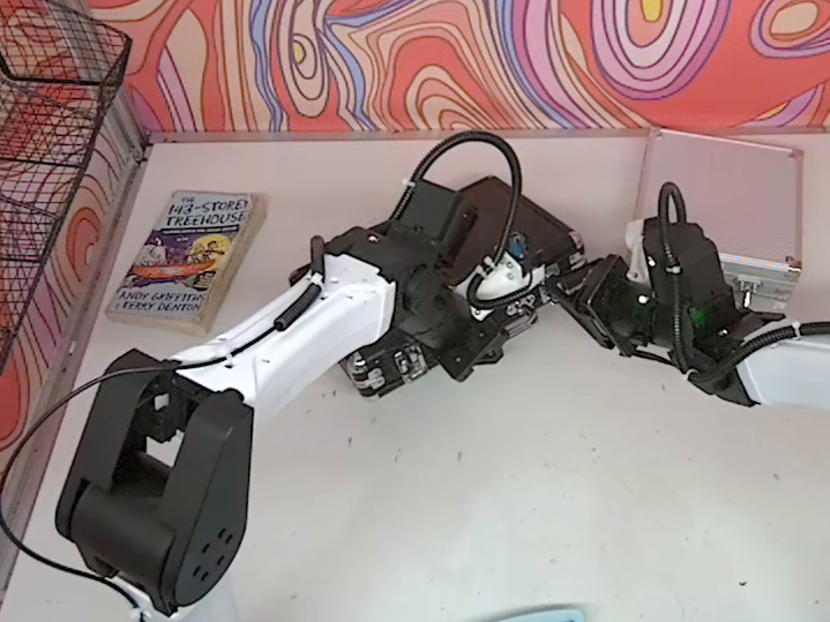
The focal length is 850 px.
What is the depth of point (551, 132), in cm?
125.4
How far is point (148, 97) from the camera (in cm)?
120.1
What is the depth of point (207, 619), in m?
0.565
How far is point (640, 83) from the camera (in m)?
1.197
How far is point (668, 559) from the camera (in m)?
0.852
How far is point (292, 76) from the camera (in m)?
1.185
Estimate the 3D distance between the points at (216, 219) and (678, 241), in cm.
62.5
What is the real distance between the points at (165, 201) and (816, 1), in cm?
90.2
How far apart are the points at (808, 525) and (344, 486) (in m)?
0.488
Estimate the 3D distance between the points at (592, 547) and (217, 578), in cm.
45.2
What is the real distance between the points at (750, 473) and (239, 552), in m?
0.585
